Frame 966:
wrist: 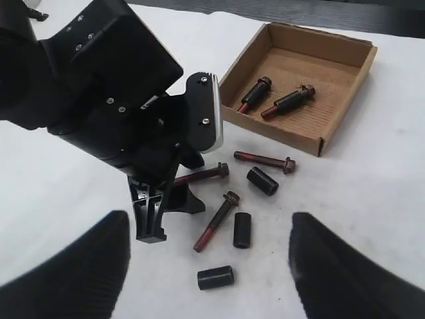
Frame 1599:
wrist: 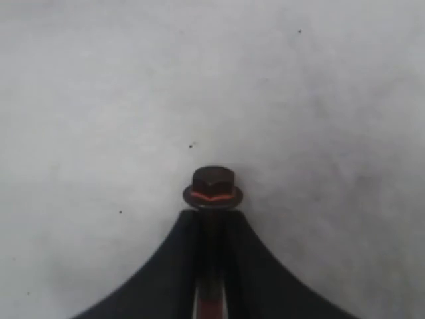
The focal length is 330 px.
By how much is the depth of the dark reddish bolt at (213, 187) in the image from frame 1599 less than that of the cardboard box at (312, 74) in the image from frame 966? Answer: 33.6 cm
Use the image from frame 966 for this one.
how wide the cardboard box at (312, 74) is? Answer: approximately 15.6 cm
